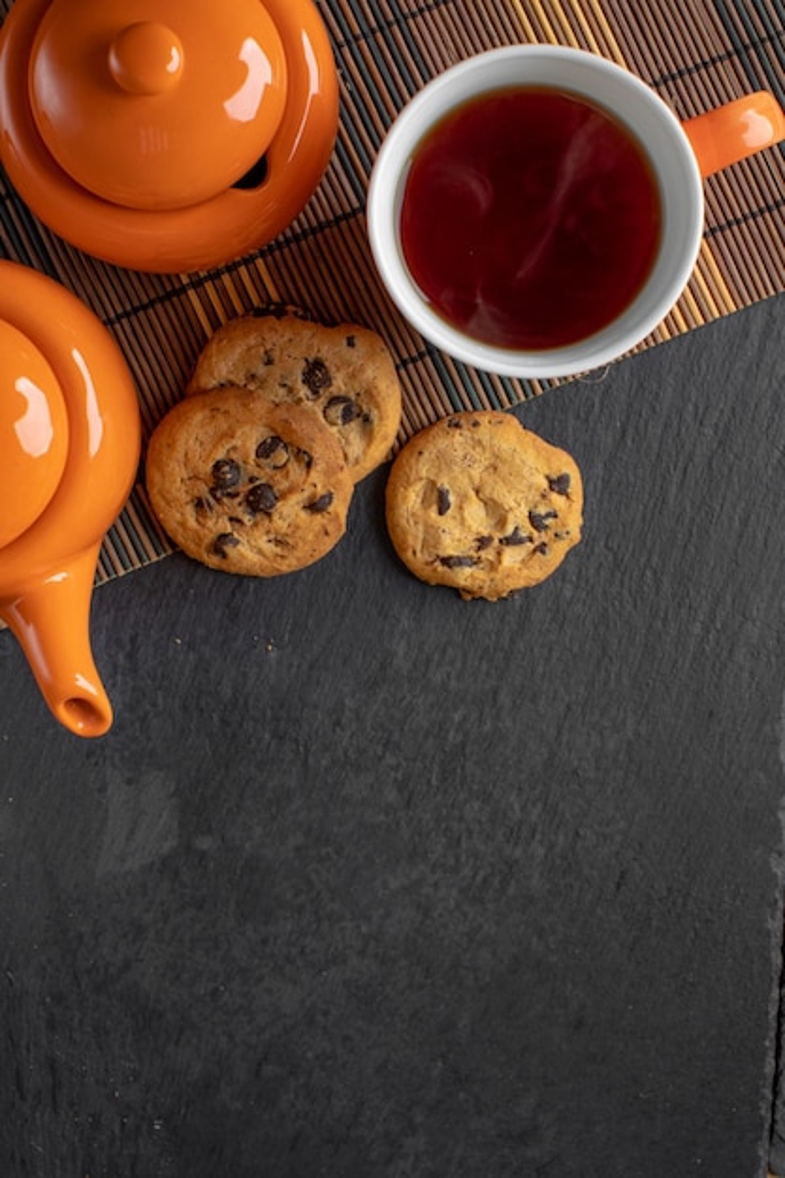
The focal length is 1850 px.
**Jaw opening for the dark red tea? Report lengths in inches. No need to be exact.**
3 in

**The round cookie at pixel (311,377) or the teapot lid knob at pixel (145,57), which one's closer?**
the teapot lid knob

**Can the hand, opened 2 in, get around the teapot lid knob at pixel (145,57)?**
yes

